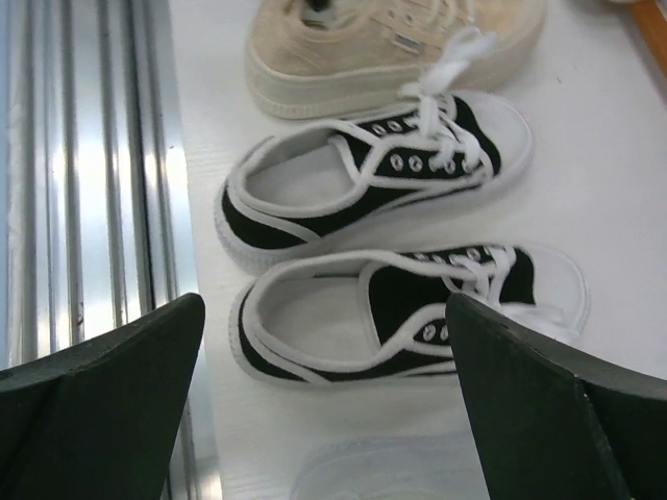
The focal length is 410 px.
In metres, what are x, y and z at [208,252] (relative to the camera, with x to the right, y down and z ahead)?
(-0.092, -0.001, 0.303)

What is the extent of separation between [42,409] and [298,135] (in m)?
0.21

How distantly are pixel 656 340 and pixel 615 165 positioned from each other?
147 millimetres

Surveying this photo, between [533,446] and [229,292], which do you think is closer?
[533,446]

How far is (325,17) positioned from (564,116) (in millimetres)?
226

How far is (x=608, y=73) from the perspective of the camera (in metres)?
0.37

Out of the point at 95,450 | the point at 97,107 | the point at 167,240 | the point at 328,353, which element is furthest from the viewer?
the point at 97,107

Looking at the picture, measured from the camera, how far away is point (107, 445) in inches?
3.40

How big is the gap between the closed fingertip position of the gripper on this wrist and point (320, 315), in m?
0.12

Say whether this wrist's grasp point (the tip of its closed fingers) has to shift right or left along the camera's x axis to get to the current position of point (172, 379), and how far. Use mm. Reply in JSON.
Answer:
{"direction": "left", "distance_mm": 44}

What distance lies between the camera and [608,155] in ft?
1.14

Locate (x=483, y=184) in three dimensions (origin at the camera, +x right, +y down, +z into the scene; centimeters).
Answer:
(10.6, -4.9, 29.0)

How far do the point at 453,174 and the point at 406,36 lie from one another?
4.25 inches

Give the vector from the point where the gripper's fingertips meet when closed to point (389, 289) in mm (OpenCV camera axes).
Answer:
(38, 2, 103)

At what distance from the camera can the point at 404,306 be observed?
0.24 metres

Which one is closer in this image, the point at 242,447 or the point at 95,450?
the point at 95,450

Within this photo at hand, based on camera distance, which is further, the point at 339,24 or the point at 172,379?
the point at 339,24

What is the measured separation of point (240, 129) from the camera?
1.084 ft

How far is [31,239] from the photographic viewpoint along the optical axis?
0.30 meters

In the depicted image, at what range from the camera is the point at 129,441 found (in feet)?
0.32

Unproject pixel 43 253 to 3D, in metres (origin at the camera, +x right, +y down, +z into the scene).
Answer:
(-0.211, 0.000, 0.294)

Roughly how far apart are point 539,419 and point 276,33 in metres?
0.27

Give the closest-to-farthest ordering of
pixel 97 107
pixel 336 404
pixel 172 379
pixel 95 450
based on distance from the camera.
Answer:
pixel 95 450, pixel 172 379, pixel 336 404, pixel 97 107

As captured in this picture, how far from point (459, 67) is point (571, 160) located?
14.9cm

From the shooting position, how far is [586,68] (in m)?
0.37

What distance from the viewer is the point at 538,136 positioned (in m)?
0.35

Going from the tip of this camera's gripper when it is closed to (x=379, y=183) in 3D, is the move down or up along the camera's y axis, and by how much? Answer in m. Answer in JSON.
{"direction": "up", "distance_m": 0.061}
